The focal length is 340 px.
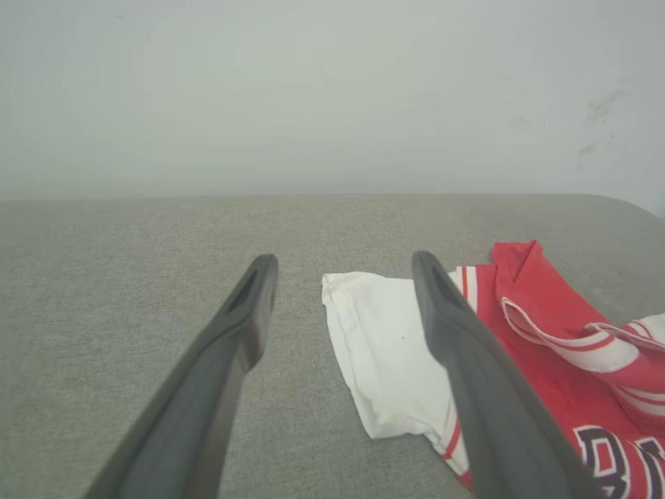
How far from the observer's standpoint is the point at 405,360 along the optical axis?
23.5 cm

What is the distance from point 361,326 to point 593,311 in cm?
21.0

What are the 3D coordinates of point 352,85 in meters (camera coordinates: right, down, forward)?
(0.031, -0.254, 0.516)

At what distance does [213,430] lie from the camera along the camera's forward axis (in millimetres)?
65

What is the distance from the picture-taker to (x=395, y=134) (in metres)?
0.58

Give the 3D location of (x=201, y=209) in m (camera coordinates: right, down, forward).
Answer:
(-0.143, -0.044, 0.385)

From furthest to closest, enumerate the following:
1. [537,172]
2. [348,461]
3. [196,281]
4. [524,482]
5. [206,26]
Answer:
[537,172] > [206,26] > [196,281] > [348,461] > [524,482]

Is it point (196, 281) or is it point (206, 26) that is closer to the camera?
point (196, 281)

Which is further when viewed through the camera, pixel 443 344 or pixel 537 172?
pixel 537 172

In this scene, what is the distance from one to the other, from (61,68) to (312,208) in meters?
0.37

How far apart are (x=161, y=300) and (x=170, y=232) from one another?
0.312 ft

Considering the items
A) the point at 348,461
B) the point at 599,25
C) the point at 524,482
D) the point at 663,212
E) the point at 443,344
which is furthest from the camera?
the point at 663,212

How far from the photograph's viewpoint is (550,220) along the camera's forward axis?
1.410ft

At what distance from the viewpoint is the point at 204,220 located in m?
0.36

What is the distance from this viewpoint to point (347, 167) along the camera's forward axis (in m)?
0.60

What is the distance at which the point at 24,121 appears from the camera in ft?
1.53

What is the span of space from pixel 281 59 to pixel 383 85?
6.29 inches

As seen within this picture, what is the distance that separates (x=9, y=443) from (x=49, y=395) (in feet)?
0.09

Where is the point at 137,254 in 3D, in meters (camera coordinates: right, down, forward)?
(-0.168, 0.004, 0.306)

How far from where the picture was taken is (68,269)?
28.5 centimetres

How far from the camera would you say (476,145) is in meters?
0.62

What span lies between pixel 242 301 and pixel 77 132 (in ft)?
1.81

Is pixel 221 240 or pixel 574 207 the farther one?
pixel 574 207
